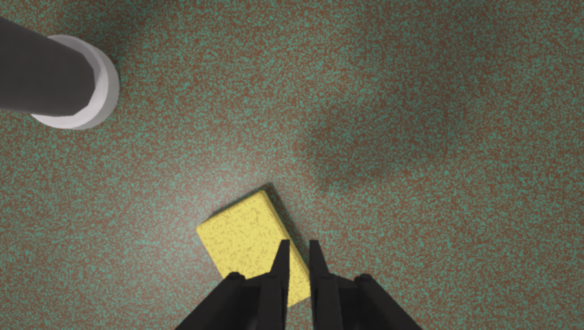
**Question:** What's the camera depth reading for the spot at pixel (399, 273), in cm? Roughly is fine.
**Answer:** Looks like 29 centimeters.

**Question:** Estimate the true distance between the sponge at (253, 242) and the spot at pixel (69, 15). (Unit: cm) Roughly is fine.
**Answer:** They're about 30 centimeters apart.

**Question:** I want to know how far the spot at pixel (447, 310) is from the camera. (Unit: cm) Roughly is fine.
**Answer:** Roughly 29 centimeters.

